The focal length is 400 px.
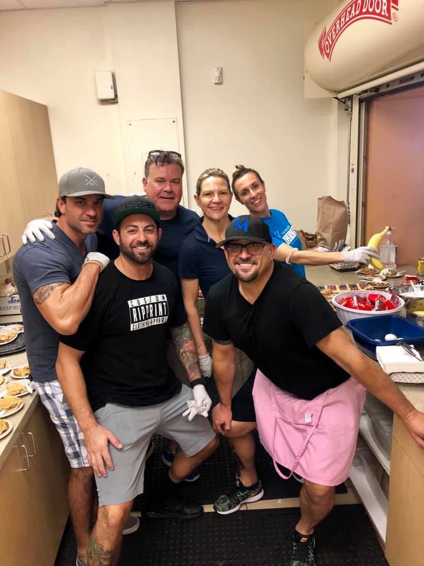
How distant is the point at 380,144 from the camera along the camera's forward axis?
10.1 ft

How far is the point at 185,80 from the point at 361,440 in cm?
302

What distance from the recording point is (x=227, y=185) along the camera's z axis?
1.93m

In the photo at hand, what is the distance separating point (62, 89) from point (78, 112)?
0.20 metres

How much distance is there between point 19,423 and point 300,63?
3.37 metres

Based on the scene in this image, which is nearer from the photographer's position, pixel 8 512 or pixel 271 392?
pixel 8 512

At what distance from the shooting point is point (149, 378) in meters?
1.61

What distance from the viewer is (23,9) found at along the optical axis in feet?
10.3

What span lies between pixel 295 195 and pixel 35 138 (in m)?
2.23

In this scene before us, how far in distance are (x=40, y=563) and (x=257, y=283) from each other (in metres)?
1.36

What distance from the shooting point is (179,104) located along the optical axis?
10.9 feet

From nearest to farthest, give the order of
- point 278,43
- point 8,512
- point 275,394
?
point 8,512, point 275,394, point 278,43

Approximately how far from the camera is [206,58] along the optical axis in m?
3.33

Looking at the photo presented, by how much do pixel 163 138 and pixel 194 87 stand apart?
0.50m

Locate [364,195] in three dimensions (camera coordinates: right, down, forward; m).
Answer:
(1.24, -0.72, 3.25)

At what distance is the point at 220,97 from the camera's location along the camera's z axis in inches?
134

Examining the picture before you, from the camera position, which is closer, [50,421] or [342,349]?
[342,349]

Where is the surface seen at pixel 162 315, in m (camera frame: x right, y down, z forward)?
(-0.20, 0.13, 1.63)

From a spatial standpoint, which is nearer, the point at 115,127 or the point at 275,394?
the point at 275,394

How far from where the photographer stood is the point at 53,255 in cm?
147

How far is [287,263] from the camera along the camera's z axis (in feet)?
6.89

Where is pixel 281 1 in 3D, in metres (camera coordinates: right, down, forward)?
(0.56, -2.28, 3.23)

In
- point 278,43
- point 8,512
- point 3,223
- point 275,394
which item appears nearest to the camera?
point 8,512
